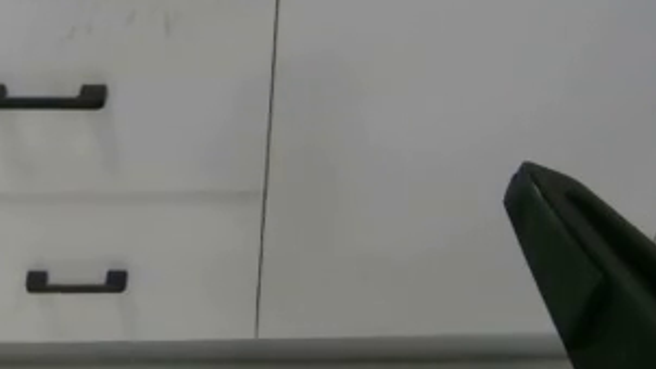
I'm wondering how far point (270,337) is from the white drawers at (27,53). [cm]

39.8

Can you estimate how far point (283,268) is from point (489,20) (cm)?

29.3

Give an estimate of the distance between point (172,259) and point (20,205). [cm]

15.4

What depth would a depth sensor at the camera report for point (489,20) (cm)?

58.8

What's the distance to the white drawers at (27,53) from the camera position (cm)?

53.3

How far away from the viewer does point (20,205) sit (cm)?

61.7

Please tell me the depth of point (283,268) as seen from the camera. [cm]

71.2

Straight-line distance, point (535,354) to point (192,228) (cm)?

49.2

